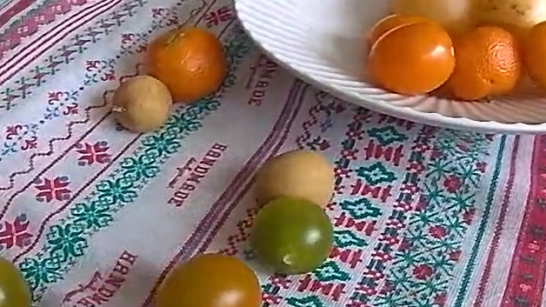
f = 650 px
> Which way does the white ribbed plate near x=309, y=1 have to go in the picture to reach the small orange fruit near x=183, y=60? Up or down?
down
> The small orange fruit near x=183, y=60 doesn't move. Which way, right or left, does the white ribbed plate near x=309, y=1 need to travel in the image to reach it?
left
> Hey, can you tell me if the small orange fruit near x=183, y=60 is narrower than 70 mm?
yes
